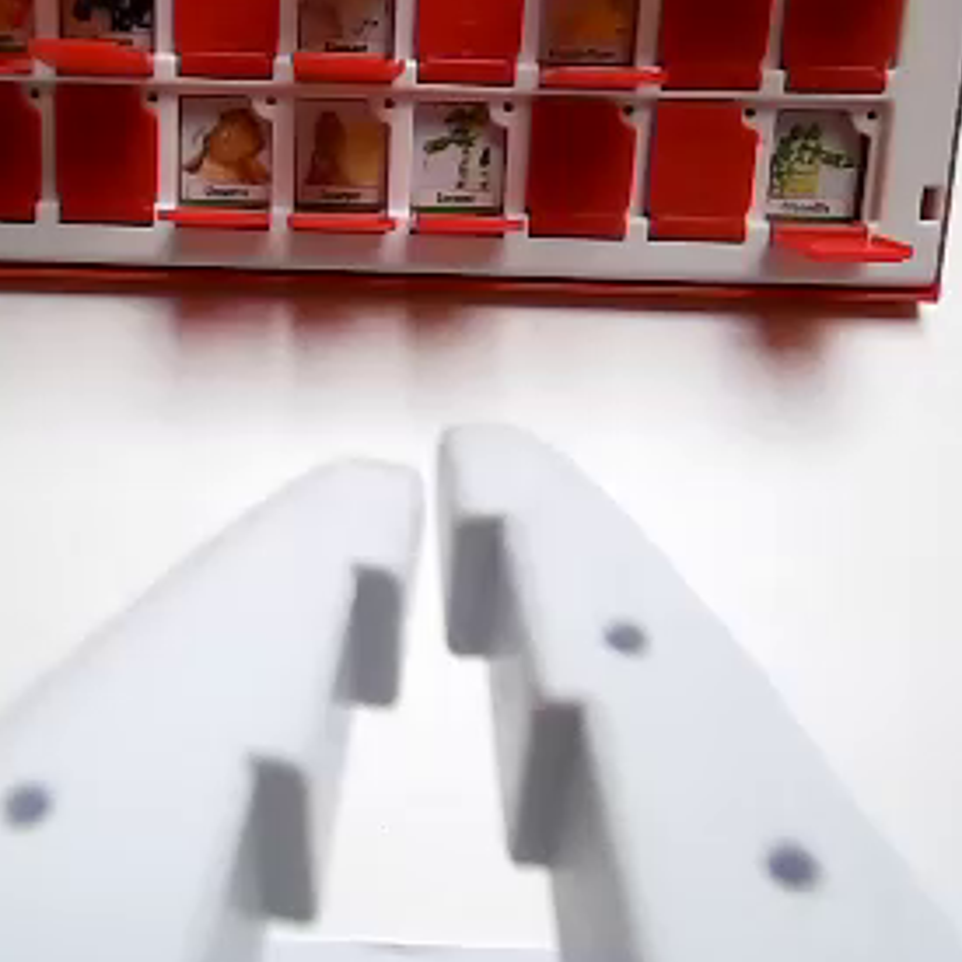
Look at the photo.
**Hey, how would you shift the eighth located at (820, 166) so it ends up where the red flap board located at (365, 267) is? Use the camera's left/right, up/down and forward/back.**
left: 0.121 m, then down: 0.027 m, then forward: 0.004 m

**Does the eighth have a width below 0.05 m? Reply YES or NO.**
YES

